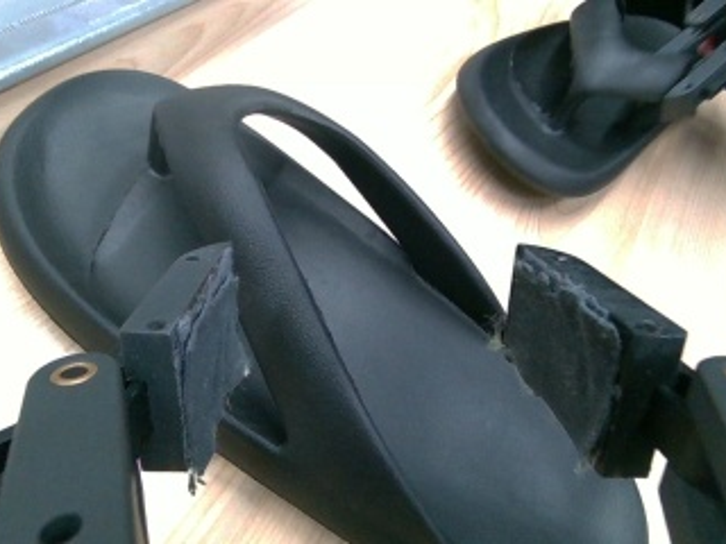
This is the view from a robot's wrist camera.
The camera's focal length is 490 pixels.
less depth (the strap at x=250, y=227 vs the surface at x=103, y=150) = strap at x=250, y=227
